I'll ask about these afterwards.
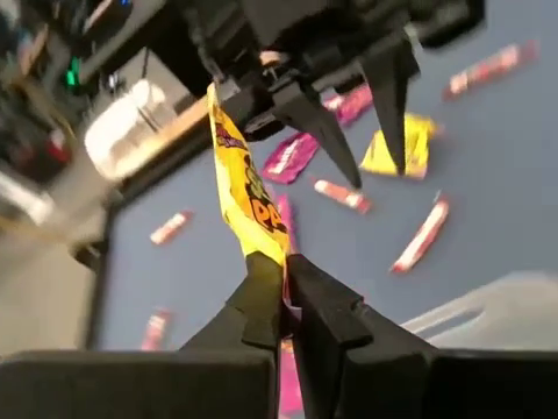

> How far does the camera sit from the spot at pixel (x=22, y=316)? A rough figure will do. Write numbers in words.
Two hundred sixty-three centimetres.
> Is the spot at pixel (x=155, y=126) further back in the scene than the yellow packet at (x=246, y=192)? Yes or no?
Yes.
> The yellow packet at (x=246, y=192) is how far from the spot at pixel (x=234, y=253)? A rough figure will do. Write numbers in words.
Thirty-six centimetres.
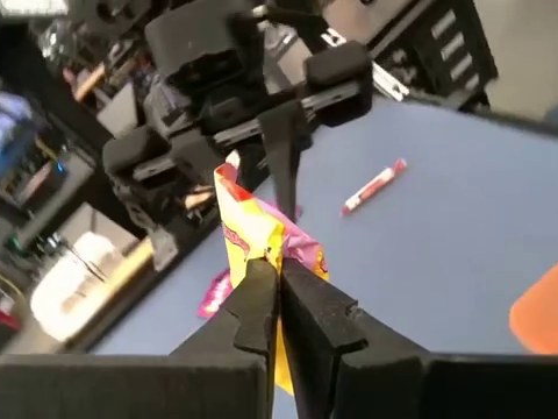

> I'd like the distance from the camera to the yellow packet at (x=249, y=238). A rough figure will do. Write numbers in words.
Eleven centimetres.
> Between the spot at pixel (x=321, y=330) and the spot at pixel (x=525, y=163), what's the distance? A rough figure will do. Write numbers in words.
Thirty-six centimetres.
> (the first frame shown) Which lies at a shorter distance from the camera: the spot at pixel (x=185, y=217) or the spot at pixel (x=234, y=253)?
The spot at pixel (x=234, y=253).
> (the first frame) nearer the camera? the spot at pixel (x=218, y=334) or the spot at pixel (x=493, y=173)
The spot at pixel (x=218, y=334).
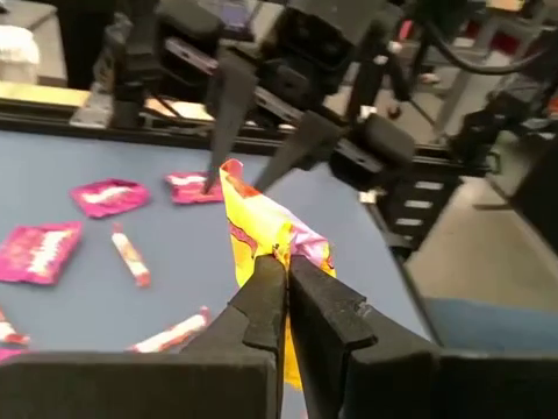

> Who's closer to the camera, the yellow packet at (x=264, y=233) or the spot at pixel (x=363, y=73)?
The yellow packet at (x=264, y=233).
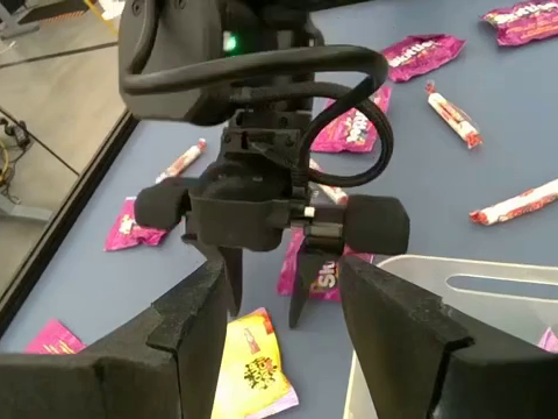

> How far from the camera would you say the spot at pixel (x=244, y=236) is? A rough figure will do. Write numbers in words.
Nineteen centimetres.
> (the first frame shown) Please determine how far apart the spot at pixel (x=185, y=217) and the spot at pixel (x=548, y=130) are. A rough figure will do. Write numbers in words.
Forty-four centimetres.
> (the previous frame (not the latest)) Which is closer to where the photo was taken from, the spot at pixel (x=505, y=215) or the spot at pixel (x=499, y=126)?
The spot at pixel (x=499, y=126).
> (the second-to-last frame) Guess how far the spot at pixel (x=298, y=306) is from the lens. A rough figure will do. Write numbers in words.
Nine centimetres.
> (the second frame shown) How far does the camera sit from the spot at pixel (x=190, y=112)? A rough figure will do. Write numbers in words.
Twenty-five centimetres.
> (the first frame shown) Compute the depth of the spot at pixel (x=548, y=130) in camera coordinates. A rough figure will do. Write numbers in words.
Thirty-four centimetres.
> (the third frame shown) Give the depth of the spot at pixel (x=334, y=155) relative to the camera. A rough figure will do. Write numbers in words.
Twenty-nine centimetres.
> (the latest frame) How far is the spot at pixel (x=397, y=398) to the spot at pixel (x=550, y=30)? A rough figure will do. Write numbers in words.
Forty-five centimetres.
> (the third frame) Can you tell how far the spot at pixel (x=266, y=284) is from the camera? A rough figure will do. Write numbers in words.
Eight centimetres.
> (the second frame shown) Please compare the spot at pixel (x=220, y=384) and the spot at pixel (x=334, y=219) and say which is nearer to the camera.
The spot at pixel (x=220, y=384).
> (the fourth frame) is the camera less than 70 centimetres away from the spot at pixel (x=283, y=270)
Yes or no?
Yes.
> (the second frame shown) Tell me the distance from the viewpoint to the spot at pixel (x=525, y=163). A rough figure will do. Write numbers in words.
Thirty-six centimetres.
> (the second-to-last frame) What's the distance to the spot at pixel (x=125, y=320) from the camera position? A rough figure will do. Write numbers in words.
Thirty-four centimetres.
